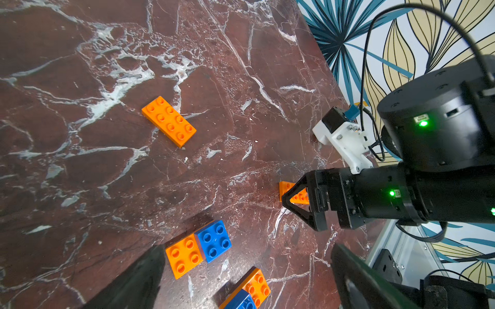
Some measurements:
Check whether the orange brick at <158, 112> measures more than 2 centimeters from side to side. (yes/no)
yes

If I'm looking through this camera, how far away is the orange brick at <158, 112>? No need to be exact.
The orange brick at <158, 112> sits about 23 centimeters away.

